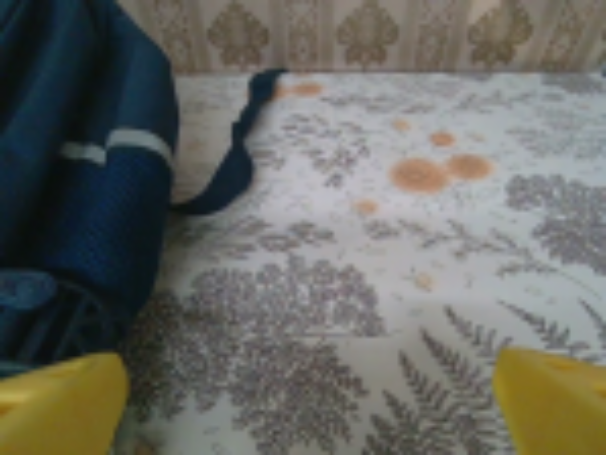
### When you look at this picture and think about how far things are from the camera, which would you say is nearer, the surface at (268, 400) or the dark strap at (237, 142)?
surface at (268, 400)

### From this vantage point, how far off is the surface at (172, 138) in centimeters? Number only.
20.4

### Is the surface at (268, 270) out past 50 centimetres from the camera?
No.

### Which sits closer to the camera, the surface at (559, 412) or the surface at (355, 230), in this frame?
surface at (559, 412)

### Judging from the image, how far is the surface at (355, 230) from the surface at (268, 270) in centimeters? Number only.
6.1

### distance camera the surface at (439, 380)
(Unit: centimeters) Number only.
17.0

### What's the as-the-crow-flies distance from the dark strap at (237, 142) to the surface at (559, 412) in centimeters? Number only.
25.9

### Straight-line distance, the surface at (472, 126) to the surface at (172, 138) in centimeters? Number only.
24.5

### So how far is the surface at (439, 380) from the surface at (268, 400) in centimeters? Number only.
7.9

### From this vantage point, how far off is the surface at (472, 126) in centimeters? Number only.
31.5

